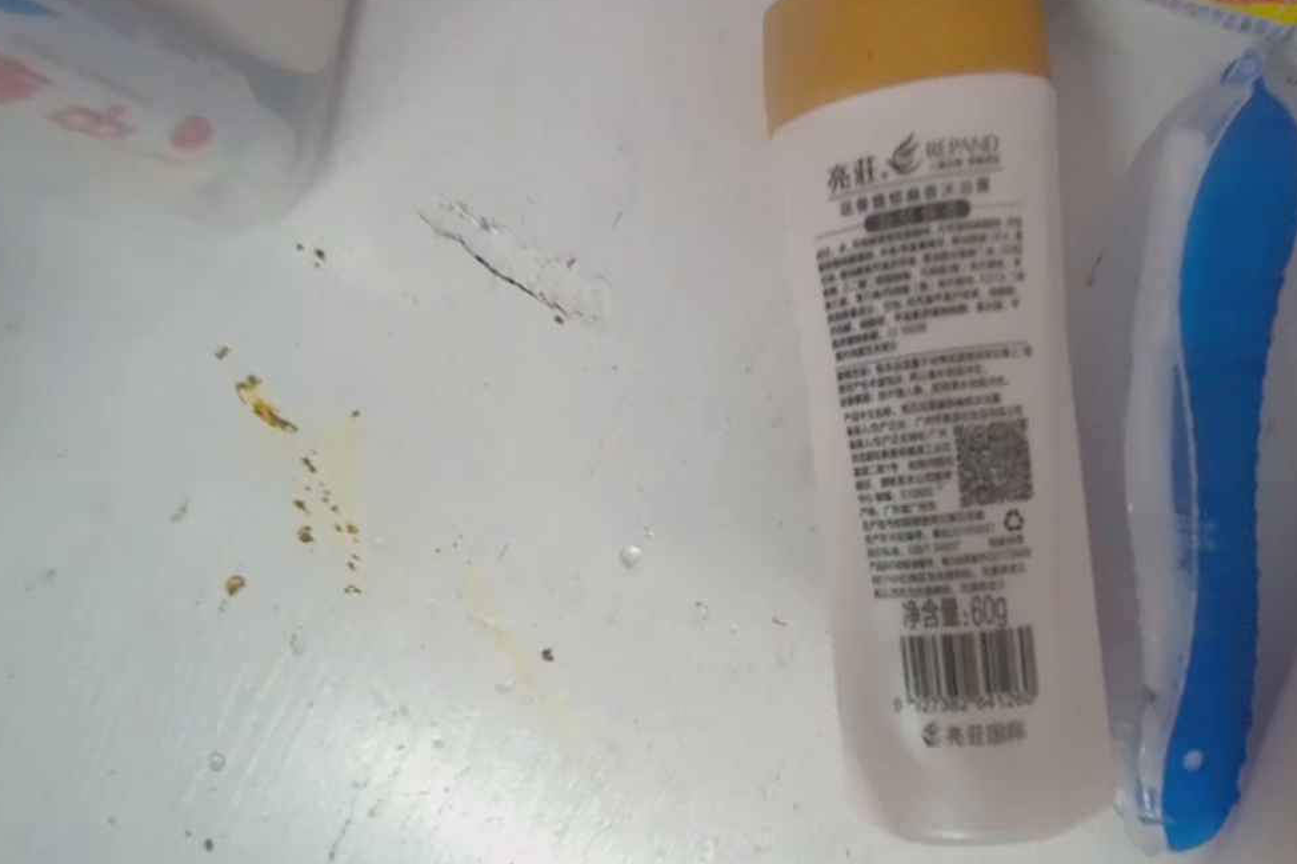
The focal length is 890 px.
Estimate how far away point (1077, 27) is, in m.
0.143
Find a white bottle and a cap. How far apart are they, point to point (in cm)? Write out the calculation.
White bottle: at (913, 114), depth ≈ 12.7 cm
Cap: at (913, 14), depth ≈ 12.8 cm
Difference in the image plane ≈ 1.4 cm
Depth difference = 12.8 - 12.7 = 0.1 cm
Straight-line distance = √(difference in the image plane² + depth difference²) = √(1.4² + 0.1²) = 1.4 cm
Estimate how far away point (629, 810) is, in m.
0.163
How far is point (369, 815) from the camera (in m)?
0.172
